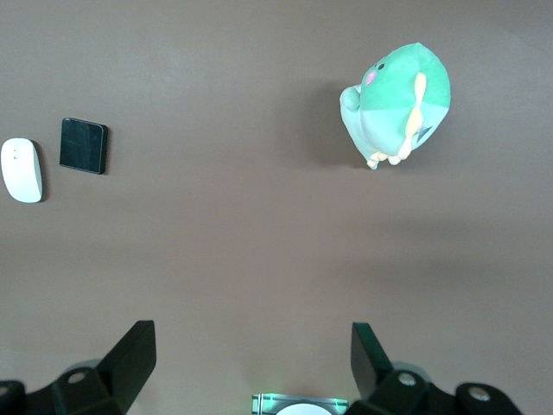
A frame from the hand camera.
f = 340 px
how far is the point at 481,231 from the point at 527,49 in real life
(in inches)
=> I get 12in.
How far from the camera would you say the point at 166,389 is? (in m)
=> Depth: 0.68m.
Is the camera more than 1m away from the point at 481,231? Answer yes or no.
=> No.
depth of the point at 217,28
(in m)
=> I'd estimate 0.53m.
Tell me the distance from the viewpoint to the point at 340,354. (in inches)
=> 25in or so.
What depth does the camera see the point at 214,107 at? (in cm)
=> That's 55cm.
